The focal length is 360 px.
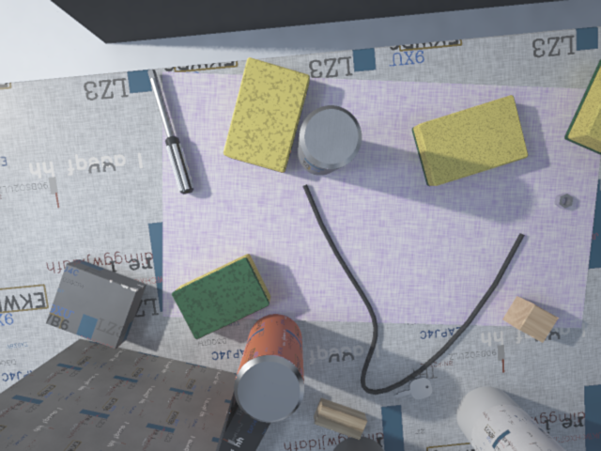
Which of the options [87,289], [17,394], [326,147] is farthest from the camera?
[87,289]

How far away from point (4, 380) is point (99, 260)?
0.650 ft

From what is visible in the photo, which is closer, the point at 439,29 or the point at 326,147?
the point at 326,147

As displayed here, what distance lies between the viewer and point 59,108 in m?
0.425

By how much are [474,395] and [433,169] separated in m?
0.291

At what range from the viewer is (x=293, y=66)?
16.72 inches

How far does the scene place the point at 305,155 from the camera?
0.306m

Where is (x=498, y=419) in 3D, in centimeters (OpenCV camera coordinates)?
(22.3, 21.9, 40.7)

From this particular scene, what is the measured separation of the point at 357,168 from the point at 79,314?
37.0 cm

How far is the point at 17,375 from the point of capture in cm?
45.5

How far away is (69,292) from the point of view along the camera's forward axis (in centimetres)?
41.7

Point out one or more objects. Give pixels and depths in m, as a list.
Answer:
- sponge [470, 141]: 0.411 m
- block [340, 418]: 0.448 m
- cube [530, 318]: 0.422 m
- can [329, 140]: 0.301 m

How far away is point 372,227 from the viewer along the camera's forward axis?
0.444 meters

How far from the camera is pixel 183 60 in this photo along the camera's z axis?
1.006m

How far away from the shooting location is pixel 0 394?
32.8 cm

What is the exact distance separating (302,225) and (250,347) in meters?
0.155

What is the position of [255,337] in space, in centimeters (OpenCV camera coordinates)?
(-4.8, 12.1, 38.7)

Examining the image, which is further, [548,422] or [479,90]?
[548,422]
